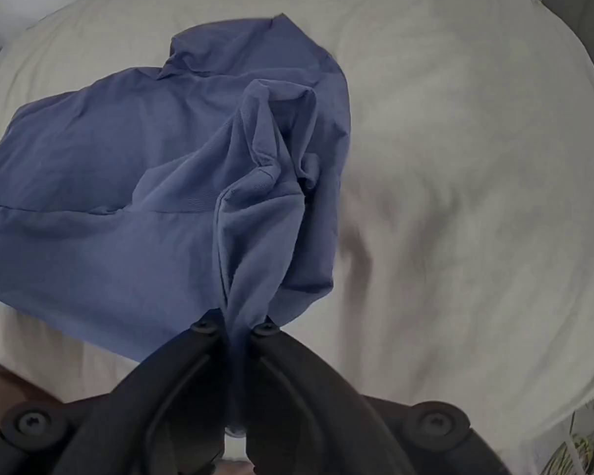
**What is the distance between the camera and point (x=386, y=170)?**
24.7 cm

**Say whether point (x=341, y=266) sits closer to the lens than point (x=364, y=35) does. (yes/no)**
yes

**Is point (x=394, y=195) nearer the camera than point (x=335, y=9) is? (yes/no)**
yes

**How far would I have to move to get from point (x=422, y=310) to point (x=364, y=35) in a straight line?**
32.7 cm

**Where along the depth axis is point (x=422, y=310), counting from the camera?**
21.3 cm

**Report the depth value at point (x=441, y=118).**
25.7 cm

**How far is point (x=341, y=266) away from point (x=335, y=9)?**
36.6 cm

